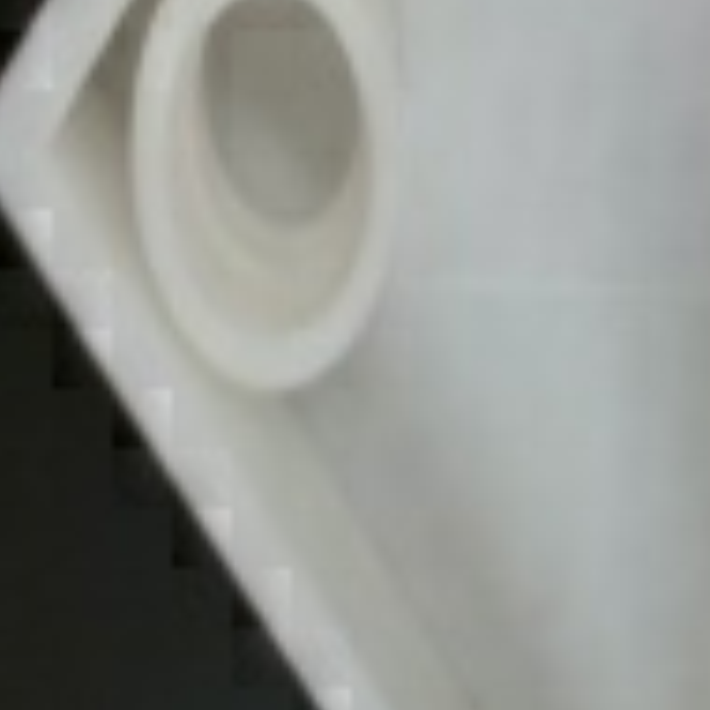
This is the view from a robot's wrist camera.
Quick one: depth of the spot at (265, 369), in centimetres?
15 cm
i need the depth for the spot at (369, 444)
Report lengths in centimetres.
18 cm
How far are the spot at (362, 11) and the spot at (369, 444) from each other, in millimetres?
47 mm
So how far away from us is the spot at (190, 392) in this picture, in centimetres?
15 cm
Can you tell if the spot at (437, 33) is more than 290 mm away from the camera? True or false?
False
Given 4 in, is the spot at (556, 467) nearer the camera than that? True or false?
False
